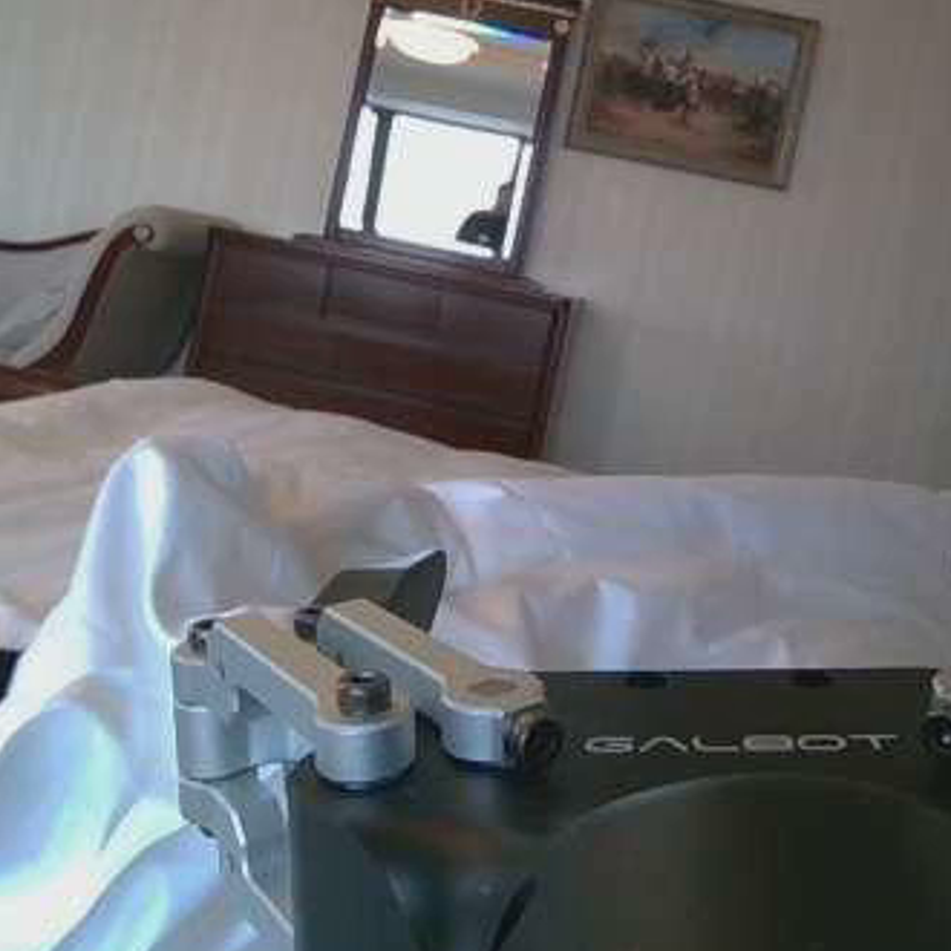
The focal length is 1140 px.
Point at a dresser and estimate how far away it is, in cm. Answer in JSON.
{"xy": [439, 353], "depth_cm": 340.4}
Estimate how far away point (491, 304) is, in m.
3.403
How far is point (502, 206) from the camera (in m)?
3.820
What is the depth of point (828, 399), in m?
3.843
